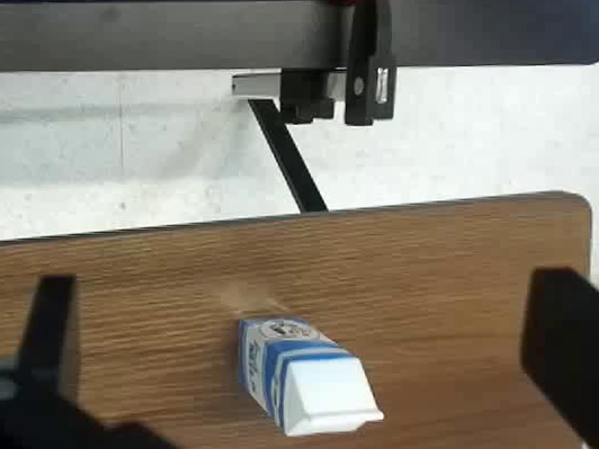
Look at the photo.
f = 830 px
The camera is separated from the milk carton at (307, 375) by 16.1 inches.
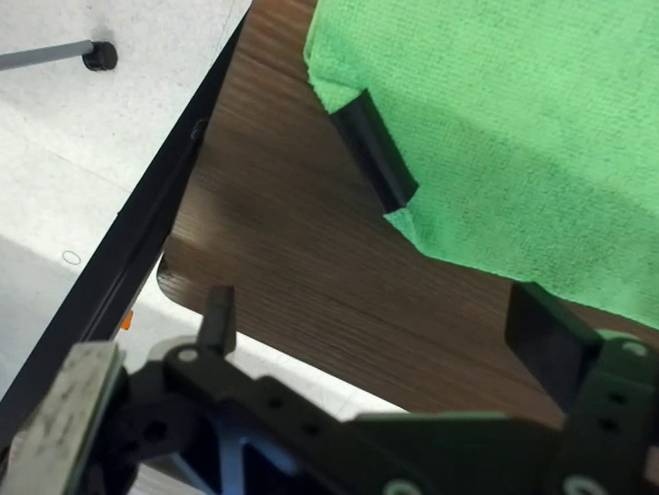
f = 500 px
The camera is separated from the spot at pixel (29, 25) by 38.3 inches.
